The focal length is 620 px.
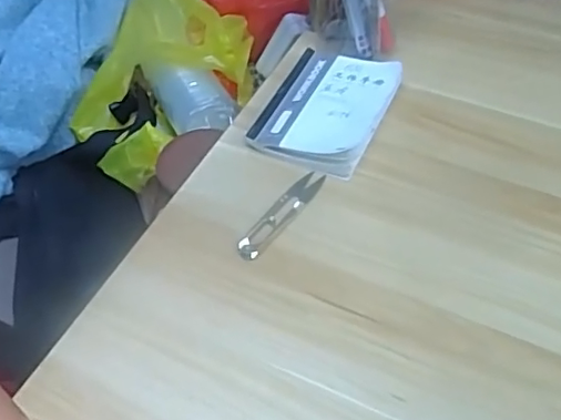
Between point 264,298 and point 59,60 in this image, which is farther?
point 59,60

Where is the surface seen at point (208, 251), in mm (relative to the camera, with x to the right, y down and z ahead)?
(-55, 32, 480)

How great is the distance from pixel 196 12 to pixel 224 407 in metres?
0.481

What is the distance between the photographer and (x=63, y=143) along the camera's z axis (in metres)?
0.733

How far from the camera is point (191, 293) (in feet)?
1.492

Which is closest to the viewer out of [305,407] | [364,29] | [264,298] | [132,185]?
[305,407]

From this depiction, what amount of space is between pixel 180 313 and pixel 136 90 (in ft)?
1.205

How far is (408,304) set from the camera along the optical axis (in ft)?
1.461

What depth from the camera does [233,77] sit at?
2.319ft

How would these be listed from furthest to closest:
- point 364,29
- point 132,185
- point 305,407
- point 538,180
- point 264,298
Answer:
point 132,185, point 364,29, point 538,180, point 264,298, point 305,407

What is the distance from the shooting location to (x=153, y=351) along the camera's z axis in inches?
16.72

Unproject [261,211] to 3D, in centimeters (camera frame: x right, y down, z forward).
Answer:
(-1.6, 0.1, 50.0)

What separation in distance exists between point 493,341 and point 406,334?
0.060 meters

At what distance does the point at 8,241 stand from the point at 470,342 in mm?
531

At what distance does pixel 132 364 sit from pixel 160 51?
14.47 inches

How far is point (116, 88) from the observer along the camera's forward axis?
71.2cm

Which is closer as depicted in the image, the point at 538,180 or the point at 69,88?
the point at 538,180

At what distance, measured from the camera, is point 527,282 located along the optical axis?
45.3 centimetres

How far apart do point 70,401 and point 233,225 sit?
17.5 centimetres

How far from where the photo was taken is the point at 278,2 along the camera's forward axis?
0.711 meters

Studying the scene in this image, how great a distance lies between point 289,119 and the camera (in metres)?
0.553

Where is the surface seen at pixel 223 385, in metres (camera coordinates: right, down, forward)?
(-0.038, 0.116, 0.412)

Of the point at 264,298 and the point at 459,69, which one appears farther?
the point at 459,69
